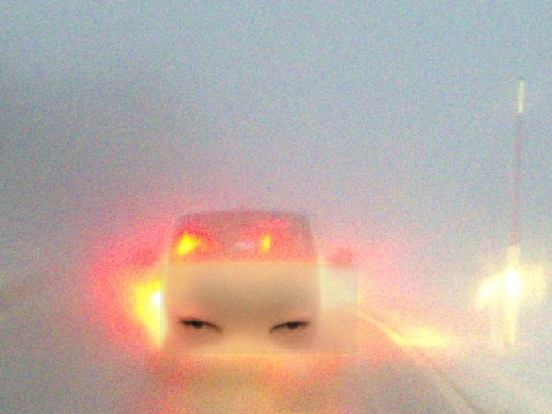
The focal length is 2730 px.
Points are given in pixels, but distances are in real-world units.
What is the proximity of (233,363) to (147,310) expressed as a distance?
80 centimetres

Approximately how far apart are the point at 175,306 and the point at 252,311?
63 centimetres

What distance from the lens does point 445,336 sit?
28577 mm

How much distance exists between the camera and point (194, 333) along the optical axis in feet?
71.0

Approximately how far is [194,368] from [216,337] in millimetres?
315

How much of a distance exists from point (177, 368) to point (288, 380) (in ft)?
2.90

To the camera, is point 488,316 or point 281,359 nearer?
point 281,359

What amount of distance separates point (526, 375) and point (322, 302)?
1722 millimetres

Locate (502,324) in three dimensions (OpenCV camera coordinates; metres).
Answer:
(2.13, 1.09, 25.59)

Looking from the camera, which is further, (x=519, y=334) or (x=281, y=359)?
(x=519, y=334)

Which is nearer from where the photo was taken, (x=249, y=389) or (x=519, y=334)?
(x=249, y=389)

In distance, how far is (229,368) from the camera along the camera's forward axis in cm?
2167

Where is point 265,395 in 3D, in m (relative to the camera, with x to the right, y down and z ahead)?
(-0.08, 1.48, 21.59)

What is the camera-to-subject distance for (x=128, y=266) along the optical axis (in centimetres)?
2169

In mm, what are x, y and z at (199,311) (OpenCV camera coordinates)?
(-602, 818, 21619)

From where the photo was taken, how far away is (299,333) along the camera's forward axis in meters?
21.6

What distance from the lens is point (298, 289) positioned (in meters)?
21.7

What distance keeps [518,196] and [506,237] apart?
0.40 meters

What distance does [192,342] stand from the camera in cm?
2167

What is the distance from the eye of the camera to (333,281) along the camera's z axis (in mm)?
21712

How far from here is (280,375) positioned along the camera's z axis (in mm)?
21698
